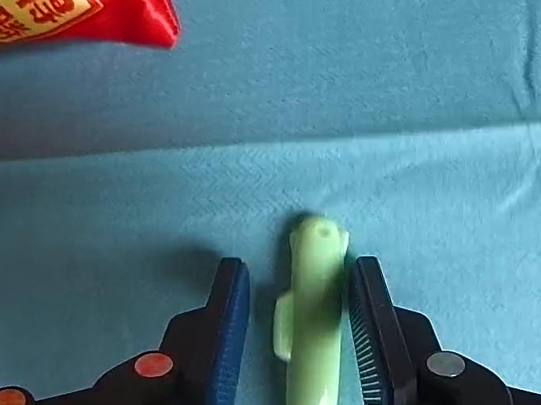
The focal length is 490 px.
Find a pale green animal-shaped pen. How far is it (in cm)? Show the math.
Pixel: (306, 314)
Opposite edges: (273, 343), (340, 348)
Size in the image = sqrt((340 - 273)^2 + (348 - 343)^2) = 67 px
Real size: about 1.6 cm
Depth = focal length * real size / size in the image = 490 * 1.6 / 67 = 11.7 cm
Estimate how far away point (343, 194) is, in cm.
13.5
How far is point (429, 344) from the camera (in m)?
0.087
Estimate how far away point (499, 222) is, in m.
0.125
